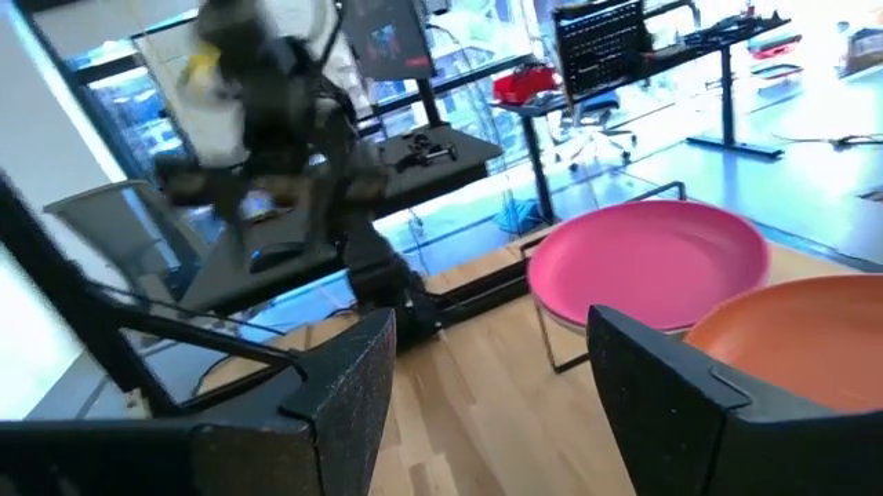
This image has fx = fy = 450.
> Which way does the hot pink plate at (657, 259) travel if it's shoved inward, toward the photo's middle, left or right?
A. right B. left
B. left
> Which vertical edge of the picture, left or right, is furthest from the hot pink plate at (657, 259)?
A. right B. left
B. left
